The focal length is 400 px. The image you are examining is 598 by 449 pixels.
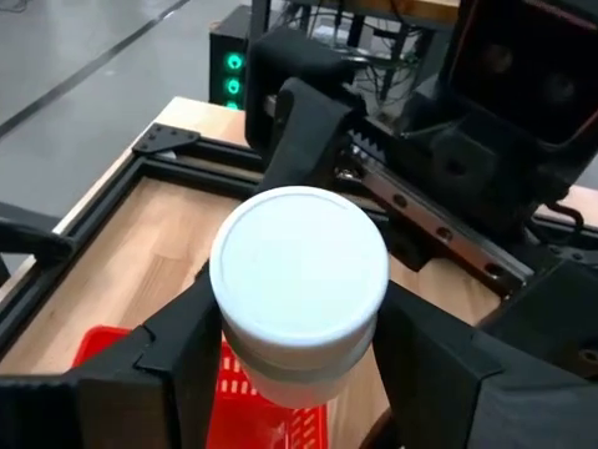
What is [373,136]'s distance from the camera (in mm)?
155

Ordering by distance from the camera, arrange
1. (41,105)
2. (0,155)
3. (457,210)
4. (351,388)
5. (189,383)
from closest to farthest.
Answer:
(189,383)
(457,210)
(351,388)
(0,155)
(41,105)

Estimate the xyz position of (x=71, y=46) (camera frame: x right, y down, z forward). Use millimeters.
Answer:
(-1545, -1209, 2611)

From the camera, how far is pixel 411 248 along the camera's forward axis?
0.171 metres

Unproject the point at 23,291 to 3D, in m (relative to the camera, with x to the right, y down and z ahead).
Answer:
(-0.218, 0.053, 0.298)

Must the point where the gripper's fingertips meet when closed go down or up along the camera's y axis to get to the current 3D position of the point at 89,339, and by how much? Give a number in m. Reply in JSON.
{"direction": "down", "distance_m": 0.052}

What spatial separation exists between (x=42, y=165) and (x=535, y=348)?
2.002 metres

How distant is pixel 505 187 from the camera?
134 millimetres

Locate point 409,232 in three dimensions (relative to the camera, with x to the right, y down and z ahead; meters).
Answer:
(0.045, 0.003, 0.169)

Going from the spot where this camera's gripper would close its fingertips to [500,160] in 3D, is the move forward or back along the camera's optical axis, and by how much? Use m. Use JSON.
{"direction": "forward", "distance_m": 0.019}

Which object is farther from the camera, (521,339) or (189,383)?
(521,339)

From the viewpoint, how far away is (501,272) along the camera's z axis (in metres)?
0.144

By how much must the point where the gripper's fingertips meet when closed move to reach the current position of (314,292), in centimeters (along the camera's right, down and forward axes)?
(0.2, -0.7, -3.5)

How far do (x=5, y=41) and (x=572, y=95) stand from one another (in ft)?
10.970

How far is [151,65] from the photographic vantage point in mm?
2572

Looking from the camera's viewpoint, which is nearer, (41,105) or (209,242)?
(209,242)

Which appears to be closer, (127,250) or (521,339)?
(521,339)

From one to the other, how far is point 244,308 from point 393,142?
10.1 cm

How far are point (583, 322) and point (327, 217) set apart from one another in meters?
0.080

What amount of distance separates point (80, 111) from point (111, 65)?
604 mm

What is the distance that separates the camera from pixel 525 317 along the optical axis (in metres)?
0.117

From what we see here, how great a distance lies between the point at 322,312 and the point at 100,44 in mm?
3227

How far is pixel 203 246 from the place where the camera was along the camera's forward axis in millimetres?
383

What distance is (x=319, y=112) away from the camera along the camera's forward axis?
14.1 centimetres

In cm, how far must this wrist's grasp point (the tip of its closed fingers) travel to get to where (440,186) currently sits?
7.0

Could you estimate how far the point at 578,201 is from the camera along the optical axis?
1.755 feet

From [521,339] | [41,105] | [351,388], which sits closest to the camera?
[521,339]
